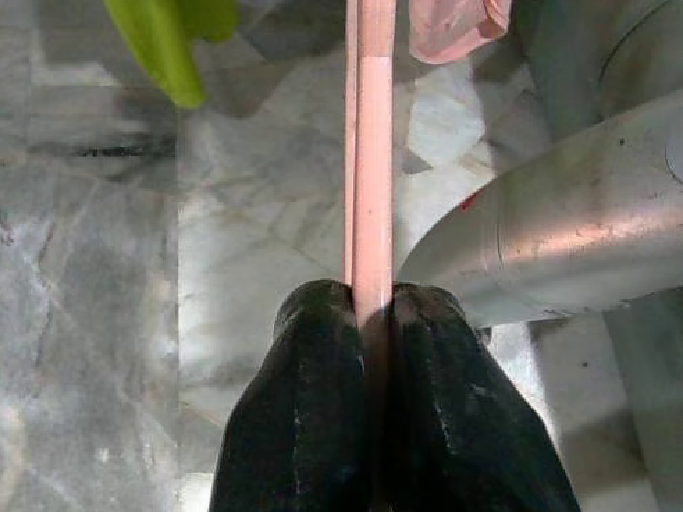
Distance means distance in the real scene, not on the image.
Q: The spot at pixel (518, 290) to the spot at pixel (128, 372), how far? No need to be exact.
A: About 628 mm.
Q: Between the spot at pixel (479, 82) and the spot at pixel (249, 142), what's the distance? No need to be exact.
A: About 451 mm.
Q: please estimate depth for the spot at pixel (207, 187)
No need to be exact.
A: About 962 mm.
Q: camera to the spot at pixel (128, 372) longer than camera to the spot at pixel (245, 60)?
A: Nope.
